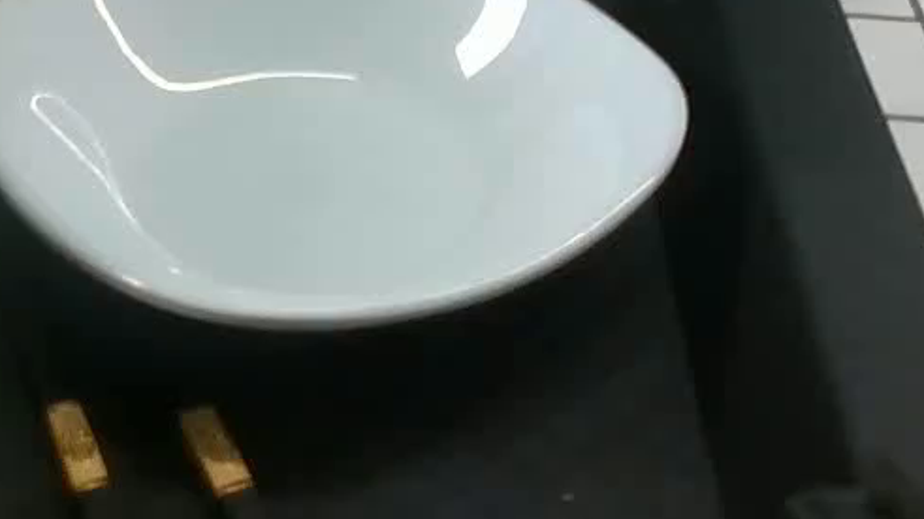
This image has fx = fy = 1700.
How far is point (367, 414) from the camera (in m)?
0.312
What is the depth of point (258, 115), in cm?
36.7
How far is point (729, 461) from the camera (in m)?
0.301
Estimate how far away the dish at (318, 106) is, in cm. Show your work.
Real span: about 13.1 cm
Edges: (8, 201), (625, 30)
Span in the image = sqrt((625 - 8)^2 + (201 - 30)^2) = 640 px
Depth = focal length * real span / span in the image = 1700 * 13.1 / 640 = 34.8 cm
